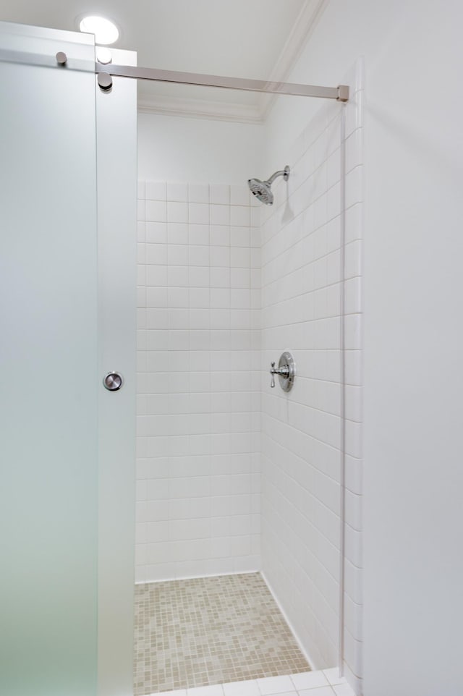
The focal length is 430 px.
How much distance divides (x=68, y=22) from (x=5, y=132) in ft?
2.97

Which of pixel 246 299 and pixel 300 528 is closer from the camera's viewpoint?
pixel 300 528

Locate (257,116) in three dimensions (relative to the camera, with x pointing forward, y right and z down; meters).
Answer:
(2.32, 0.14, -1.24)

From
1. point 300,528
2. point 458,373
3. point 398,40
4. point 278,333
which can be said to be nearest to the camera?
point 458,373

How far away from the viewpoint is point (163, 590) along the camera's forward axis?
212cm

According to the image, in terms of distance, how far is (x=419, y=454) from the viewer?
1013 mm

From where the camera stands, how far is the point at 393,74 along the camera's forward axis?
1.11 meters

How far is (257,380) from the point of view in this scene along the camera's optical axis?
235 centimetres

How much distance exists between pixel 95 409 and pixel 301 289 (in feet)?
3.17

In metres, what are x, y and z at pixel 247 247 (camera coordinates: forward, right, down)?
(2.34, 0.08, -0.55)

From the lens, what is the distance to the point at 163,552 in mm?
2227

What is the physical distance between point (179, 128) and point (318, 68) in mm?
898

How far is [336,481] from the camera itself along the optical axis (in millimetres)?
1394

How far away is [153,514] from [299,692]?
3.76 ft

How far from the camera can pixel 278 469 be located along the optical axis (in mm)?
2033

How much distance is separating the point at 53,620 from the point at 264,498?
1.31 metres

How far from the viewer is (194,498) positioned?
7.47ft

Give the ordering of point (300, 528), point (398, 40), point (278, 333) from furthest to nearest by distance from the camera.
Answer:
point (278, 333), point (300, 528), point (398, 40)

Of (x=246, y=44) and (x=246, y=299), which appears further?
(x=246, y=299)

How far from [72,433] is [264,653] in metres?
1.20

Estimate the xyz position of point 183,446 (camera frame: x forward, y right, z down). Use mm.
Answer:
(2260, -252, 518)

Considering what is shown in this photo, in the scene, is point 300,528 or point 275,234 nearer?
point 300,528

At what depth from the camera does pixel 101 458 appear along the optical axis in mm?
1199
